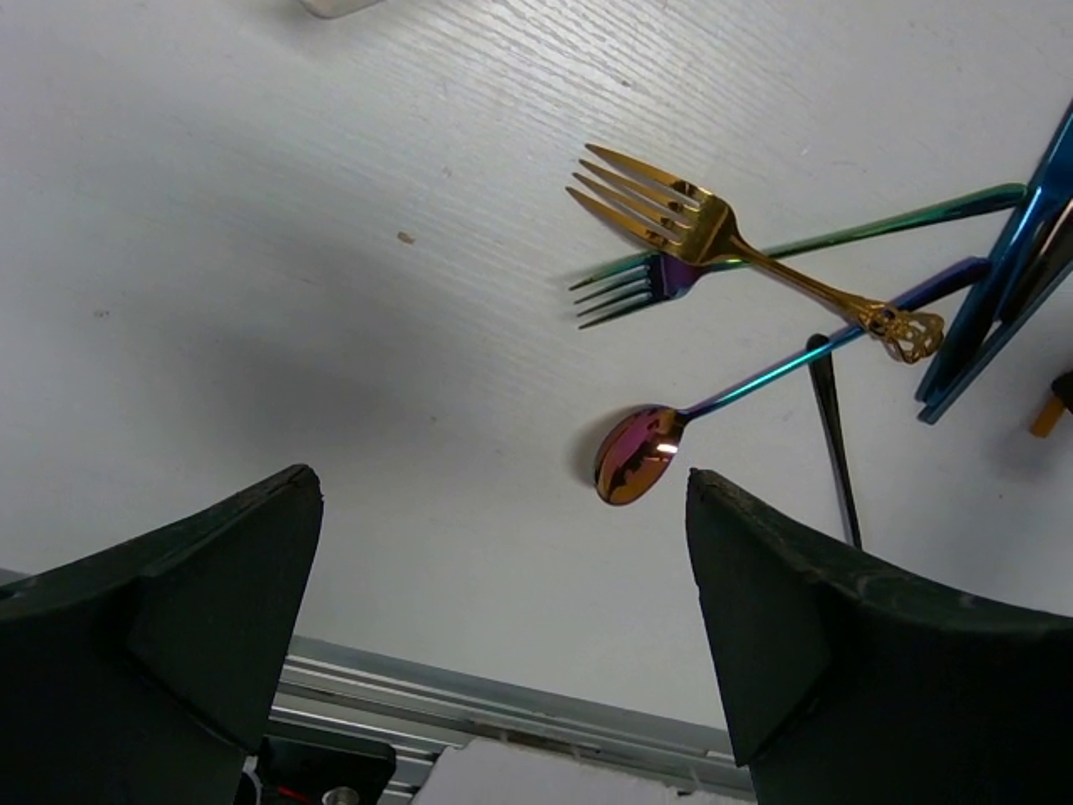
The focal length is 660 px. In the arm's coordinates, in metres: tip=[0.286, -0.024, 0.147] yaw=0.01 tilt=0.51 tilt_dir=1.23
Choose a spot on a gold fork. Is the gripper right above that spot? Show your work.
Gold fork: at (691, 225)
Spot straight below the gripper: (450, 319)
Offset right in the picture: about 0.095 m
Offset up in the picture: about 0.039 m
Picture right, in the arm's axes = (cos(yaw), sin(yaw)) = (cos(0.01), sin(0.01)) = (1.000, 0.010)
Picture up, in the arm's axes = (-sin(yaw), cos(yaw)) = (-0.010, 1.000)
Move = offset right * picture right + offset up * picture up = 0.095 * (1.000, 0.010) + 0.039 * (-0.010, 1.000) = (0.095, 0.040) m
New position = tip + move = (0.286, -0.024) + (0.095, 0.040) = (0.381, 0.016) m
Length of the move = sqrt(0.095^2 + 0.040^2) = 0.103 m
Lined up (within 0.02 m)? 0.103 >= 0.02, so no
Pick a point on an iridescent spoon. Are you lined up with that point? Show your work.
Iridescent spoon: at (639, 448)
Spot straight below the gripper: (450, 319)
Offset right in the picture: about 0.080 m
Offset up in the picture: about -0.058 m
Picture right, in the arm's axes = (cos(yaw), sin(yaw)) = (cos(0.01), sin(0.01)) = (1.000, 0.010)
Picture up, in the arm's axes = (-sin(yaw), cos(yaw)) = (-0.010, 1.000)
Move = offset right * picture right + offset up * picture up = 0.080 * (1.000, 0.010) + (-0.058) * (-0.010, 1.000) = (0.081, -0.057) m
New position = tip + move = (0.286, -0.024) + (0.081, -0.057) = (0.367, -0.081) m
Length of the move = sqrt(0.081^2 + (-0.057)^2) = 0.099 m
Lined up (within 0.02 m)? 0.099 >= 0.02, so no
